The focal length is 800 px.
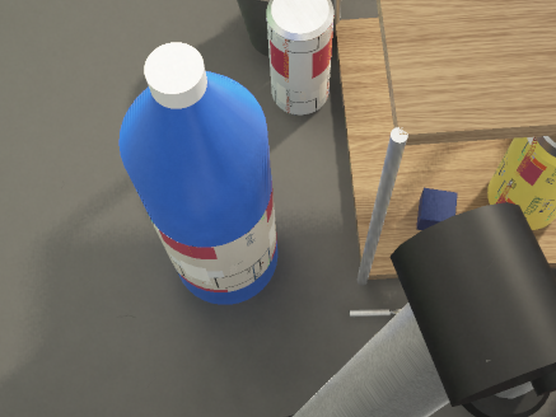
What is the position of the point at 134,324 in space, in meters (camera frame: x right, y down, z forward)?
(-0.119, 0.096, 0.670)

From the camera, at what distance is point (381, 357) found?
1.150 feet

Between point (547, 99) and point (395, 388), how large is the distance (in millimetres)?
179

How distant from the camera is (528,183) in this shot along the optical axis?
0.595 metres

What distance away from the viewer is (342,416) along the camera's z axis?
0.392 m

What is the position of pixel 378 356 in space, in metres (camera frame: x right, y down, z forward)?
(0.043, 0.064, 0.353)

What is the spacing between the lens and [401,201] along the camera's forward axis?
687 millimetres

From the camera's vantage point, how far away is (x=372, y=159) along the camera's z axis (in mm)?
702

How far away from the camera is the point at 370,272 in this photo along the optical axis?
0.666 m

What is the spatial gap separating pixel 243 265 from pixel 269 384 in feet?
0.391

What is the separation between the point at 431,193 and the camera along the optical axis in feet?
2.163

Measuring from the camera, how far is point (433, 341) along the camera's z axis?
0.988 ft

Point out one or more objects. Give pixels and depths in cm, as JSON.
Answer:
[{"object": "bottle", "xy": [204, 174], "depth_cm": 44.3}]
